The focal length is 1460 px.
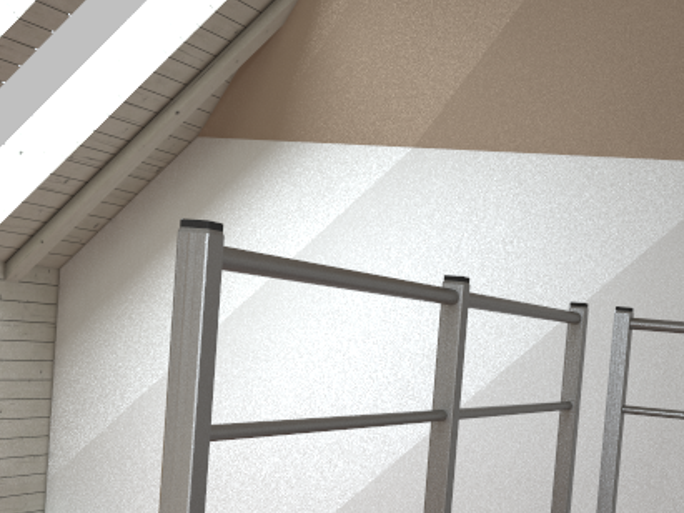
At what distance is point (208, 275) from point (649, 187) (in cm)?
301

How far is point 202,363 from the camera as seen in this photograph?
1379mm

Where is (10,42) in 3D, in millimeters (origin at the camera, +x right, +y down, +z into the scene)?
(-793, -506, 3759)

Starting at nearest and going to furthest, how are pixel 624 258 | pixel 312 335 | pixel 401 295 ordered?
pixel 401 295 < pixel 624 258 < pixel 312 335

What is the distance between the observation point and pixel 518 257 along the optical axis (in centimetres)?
434

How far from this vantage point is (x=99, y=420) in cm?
484

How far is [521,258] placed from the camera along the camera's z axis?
4.34 metres

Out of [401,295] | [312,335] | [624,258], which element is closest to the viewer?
[401,295]

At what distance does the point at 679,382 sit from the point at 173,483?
298 centimetres

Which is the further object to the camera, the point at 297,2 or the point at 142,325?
the point at 142,325

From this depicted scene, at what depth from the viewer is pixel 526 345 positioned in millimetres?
4310

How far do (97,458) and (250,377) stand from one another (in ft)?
2.00

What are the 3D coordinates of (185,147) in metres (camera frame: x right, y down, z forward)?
(-0.48, -0.33, 4.78)

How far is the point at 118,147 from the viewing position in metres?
4.51

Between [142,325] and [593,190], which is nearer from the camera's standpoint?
[593,190]

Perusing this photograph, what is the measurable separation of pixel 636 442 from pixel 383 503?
31.9 inches

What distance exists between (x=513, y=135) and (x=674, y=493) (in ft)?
3.76

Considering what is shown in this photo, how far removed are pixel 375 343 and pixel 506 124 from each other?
77 cm

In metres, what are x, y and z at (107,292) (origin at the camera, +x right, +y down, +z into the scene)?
(-0.75, 0.12, 4.86)

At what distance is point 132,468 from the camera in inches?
188

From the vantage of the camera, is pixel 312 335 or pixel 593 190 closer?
pixel 593 190

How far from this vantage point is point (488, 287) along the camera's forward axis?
4.37m

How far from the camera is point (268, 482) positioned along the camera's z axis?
4592 millimetres
